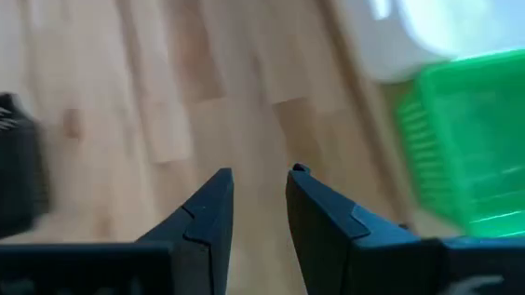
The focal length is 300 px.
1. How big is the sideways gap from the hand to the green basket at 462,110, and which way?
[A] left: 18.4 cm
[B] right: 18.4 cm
[B]
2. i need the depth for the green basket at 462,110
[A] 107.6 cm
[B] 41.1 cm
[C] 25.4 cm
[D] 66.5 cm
[C]
